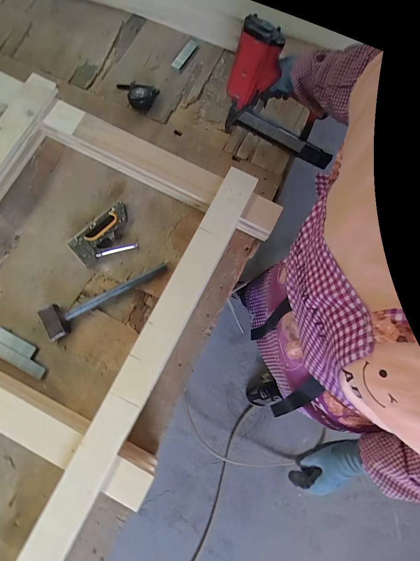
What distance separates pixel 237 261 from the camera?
2.454ft

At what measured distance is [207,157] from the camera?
79.9cm

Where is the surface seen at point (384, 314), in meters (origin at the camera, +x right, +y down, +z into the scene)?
(0.145, 0.028, 0.238)

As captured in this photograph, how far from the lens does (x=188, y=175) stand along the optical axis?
700 mm

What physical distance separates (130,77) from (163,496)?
5.256ft

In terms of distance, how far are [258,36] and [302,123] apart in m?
0.267

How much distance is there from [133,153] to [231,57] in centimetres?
48.2

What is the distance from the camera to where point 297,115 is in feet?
2.667

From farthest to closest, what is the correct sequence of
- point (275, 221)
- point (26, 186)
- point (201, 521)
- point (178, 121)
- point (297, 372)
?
point (201, 521) → point (178, 121) → point (26, 186) → point (275, 221) → point (297, 372)

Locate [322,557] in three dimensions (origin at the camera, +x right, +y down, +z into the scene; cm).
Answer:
(45.3, 111.0, 115.0)

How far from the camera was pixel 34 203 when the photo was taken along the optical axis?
2.440 feet

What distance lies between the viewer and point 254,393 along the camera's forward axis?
1250mm

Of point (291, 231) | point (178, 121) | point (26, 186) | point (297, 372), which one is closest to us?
point (297, 372)

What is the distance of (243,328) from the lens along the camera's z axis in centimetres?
135.2

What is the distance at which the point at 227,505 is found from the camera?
116.9 cm

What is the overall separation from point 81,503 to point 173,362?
309 mm

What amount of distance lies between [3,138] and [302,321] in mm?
778

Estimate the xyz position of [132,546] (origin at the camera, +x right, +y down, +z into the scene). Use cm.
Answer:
(-30.8, 105.0, 113.3)

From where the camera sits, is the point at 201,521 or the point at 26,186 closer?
the point at 26,186

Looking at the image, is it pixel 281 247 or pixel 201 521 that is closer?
pixel 201 521

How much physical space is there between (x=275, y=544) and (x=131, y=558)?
0.574 m

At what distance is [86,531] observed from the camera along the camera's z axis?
0.610 m

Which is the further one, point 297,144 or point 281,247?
point 281,247
